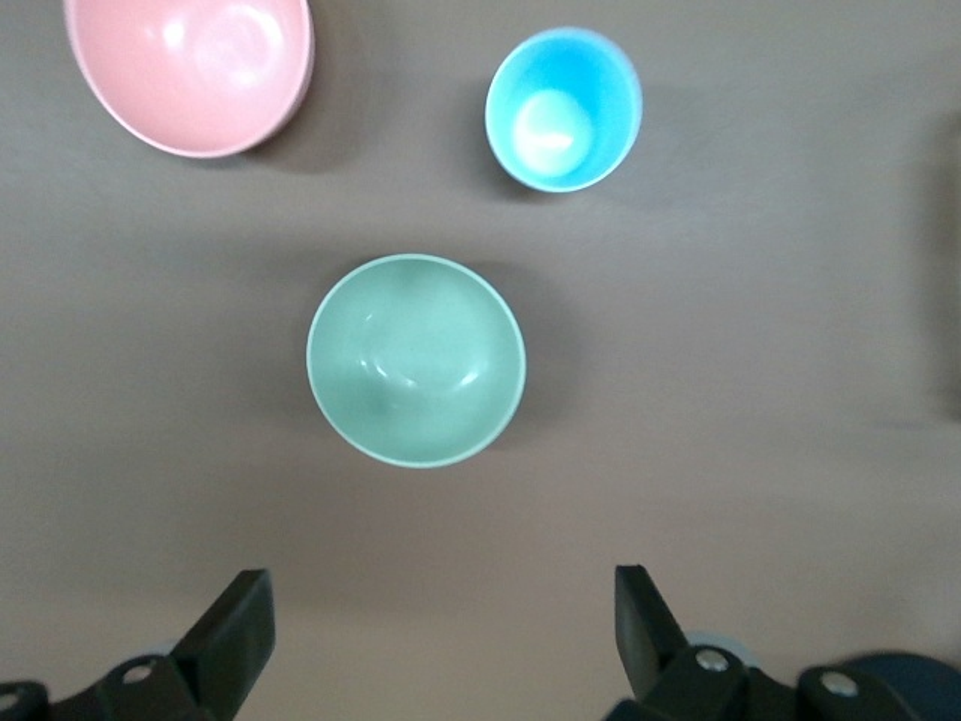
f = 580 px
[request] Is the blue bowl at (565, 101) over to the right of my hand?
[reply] yes
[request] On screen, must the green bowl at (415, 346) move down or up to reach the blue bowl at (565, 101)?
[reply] up
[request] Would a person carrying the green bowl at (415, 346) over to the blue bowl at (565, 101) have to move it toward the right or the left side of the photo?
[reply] right
